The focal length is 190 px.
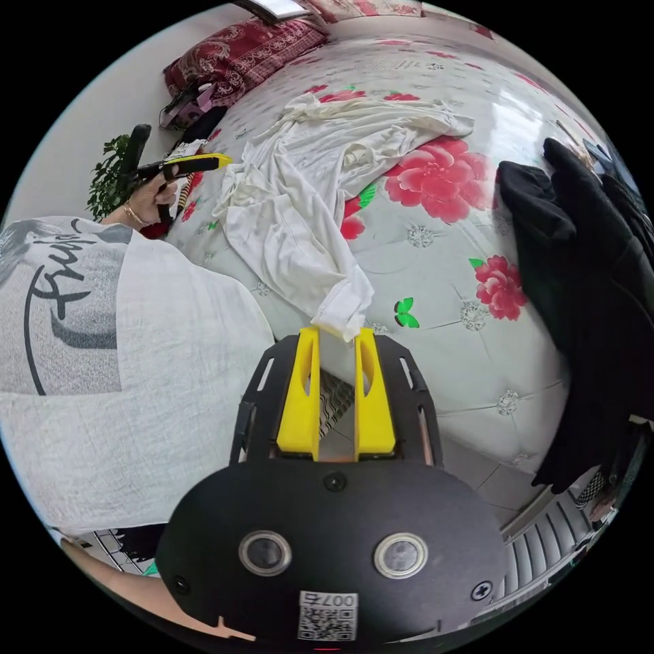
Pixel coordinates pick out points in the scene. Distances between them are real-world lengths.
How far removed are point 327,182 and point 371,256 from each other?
6.69 inches

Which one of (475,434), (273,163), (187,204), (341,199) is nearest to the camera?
(475,434)

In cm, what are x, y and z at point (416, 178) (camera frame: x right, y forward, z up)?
(14.2, 21.7, 23.7)

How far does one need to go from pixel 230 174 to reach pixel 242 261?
0.33m

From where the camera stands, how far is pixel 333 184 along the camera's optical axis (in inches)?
10.51

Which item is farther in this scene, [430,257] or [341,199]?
[341,199]

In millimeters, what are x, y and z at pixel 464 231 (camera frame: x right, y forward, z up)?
(189, 195, 137)

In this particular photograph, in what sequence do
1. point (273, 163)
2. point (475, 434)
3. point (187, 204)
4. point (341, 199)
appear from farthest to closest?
point (187, 204)
point (273, 163)
point (341, 199)
point (475, 434)

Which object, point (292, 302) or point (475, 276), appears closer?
point (475, 276)

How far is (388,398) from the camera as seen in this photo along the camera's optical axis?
73 mm

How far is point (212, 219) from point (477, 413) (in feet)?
2.18

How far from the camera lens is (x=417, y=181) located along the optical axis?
0.711 feet

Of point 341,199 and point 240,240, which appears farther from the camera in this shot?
point 240,240

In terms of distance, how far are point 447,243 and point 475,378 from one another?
0.17 meters

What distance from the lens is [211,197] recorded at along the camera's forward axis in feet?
1.37

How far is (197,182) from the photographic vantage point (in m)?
0.47

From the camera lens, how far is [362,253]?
0.25 metres

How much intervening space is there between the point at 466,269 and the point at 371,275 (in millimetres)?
127

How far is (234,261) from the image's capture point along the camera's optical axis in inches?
13.51

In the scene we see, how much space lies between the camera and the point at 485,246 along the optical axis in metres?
0.18

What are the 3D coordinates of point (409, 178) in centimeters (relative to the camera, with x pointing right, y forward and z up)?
(13.2, 22.1, 23.8)

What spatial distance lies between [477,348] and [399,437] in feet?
0.68

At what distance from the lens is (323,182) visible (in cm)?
27.6
